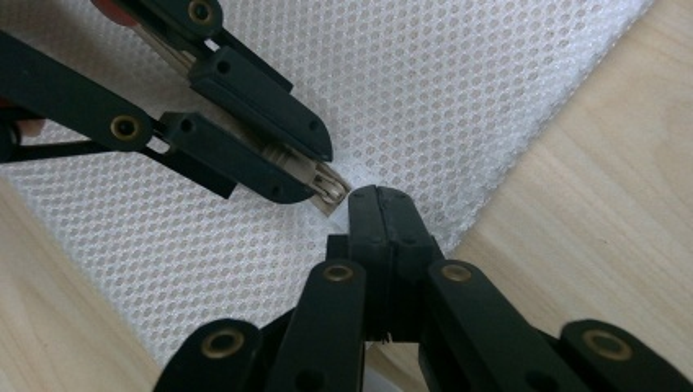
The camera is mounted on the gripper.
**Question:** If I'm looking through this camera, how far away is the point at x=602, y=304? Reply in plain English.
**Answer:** The point at x=602, y=304 lies at roughly 10.5 cm from the camera.

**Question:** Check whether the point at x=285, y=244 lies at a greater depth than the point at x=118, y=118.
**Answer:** yes

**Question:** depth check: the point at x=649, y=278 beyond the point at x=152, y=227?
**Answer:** no

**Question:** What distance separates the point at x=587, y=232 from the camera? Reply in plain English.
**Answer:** The estimated depth of the point at x=587, y=232 from the camera is 10.8 cm.

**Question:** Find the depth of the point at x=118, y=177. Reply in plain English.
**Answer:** From where the picture was taken, the point at x=118, y=177 is about 12.9 cm away.

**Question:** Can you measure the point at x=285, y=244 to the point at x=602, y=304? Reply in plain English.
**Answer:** The 3D distance between the point at x=285, y=244 and the point at x=602, y=304 comes to 9.8 cm.

